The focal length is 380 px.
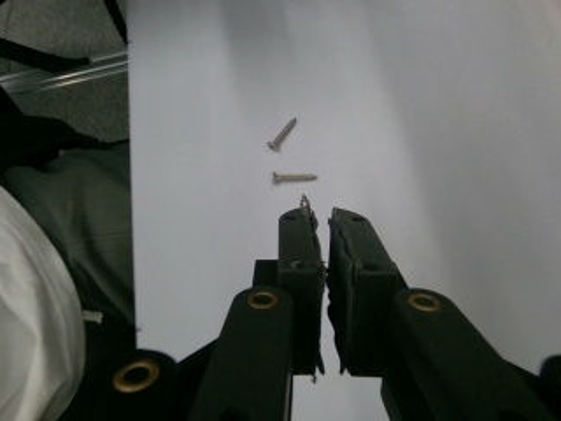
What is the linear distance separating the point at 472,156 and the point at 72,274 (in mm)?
305

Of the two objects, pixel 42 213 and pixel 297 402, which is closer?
pixel 297 402

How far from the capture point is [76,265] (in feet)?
1.02

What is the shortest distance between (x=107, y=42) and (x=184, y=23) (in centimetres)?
119.9

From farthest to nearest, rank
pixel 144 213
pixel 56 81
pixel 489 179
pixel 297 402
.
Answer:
pixel 56 81, pixel 144 213, pixel 489 179, pixel 297 402

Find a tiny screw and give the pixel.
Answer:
[307, 204]

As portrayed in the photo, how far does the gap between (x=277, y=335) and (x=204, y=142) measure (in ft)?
0.61

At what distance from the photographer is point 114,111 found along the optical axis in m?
1.15

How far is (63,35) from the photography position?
1.32 meters

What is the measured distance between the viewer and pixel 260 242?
0.662ft

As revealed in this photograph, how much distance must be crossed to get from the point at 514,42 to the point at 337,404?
0.738 feet

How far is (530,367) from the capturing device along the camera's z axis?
16.2 cm

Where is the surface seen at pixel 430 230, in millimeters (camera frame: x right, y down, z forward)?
(75, 10, 191)

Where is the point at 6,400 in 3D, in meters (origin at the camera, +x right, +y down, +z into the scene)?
(-0.180, 0.125, 0.248)

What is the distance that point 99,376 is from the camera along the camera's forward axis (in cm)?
5.5

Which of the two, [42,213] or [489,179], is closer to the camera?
[489,179]

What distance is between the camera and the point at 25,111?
1.21 meters

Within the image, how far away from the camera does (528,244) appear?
0.18 metres
